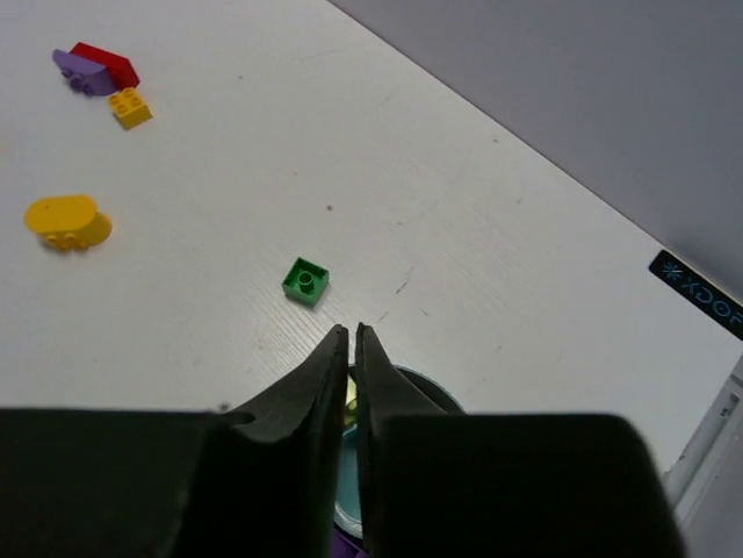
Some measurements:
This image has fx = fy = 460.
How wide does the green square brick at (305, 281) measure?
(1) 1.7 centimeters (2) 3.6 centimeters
(2) 3.6 centimeters
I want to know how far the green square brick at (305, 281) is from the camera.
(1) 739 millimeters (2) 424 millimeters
(2) 424 millimeters
